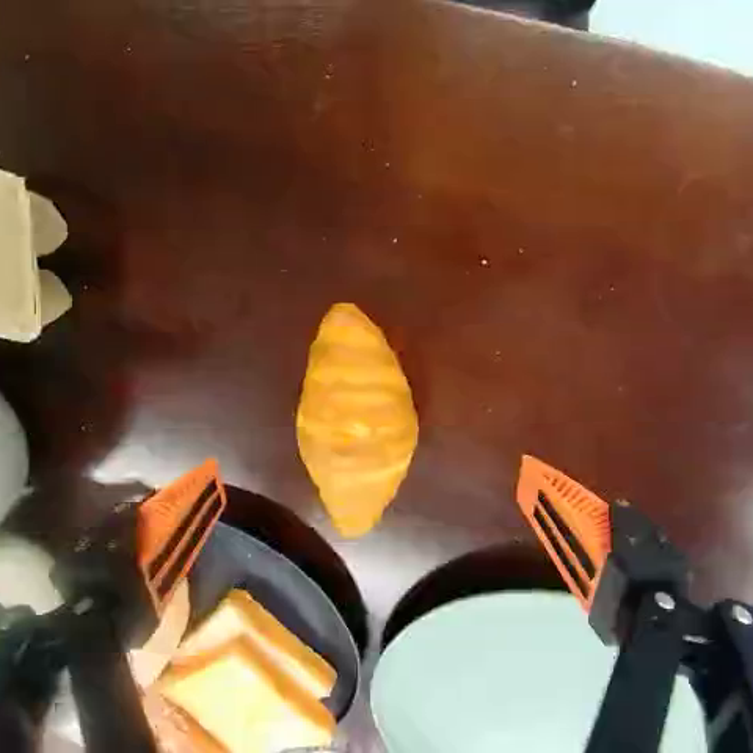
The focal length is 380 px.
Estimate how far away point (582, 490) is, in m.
0.144
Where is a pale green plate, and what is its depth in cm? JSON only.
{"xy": [498, 673], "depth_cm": 26.7}
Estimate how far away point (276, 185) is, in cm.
19.9
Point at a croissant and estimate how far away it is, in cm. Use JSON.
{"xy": [358, 424], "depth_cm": 18.7}
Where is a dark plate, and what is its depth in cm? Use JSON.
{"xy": [236, 560], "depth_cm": 28.8}
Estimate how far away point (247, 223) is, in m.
0.209
